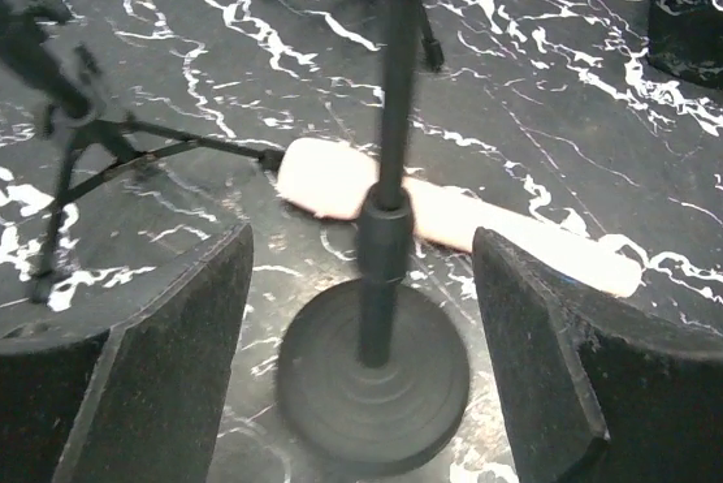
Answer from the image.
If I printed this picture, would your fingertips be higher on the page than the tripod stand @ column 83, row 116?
No
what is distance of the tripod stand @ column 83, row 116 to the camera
10.4 inches
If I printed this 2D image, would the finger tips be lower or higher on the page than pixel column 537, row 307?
Higher
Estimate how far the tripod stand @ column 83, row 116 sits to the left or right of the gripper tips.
Left by 5.8 inches
